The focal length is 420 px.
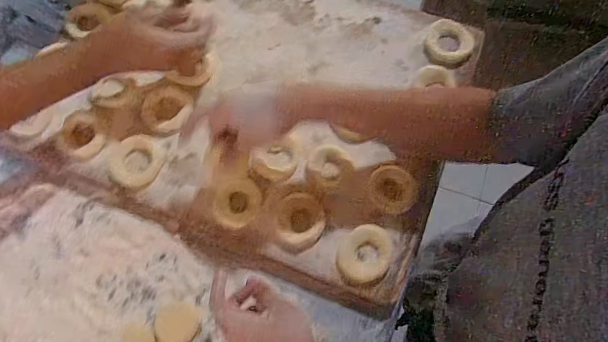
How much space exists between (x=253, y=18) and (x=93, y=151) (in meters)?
0.306

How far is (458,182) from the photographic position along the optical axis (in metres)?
0.670

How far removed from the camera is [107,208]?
22.72 inches

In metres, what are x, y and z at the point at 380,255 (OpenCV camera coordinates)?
(0.095, 0.106, 0.525)

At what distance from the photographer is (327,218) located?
21.11 inches

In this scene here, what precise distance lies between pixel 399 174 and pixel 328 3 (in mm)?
296

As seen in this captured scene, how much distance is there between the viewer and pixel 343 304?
0.521 meters

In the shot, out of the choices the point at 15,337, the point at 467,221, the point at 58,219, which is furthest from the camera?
the point at 467,221

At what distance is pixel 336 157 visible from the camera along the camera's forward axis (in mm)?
562

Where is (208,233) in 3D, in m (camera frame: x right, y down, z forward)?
(-0.124, 0.081, 0.547)

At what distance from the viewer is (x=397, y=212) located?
1.765 ft

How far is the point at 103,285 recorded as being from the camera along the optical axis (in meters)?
0.540

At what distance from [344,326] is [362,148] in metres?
0.229

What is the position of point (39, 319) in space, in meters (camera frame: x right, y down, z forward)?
(-0.330, 0.185, 0.524)

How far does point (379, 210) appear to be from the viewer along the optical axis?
0.538 metres

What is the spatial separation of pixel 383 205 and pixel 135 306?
34.0cm

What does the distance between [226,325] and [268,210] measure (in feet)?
0.546

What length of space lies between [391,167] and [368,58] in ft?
0.589

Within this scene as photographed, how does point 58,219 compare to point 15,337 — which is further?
point 58,219

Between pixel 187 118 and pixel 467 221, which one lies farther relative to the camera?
pixel 467 221

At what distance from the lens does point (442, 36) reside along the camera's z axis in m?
0.634

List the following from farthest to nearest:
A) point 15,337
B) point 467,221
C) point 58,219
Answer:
point 467,221, point 58,219, point 15,337
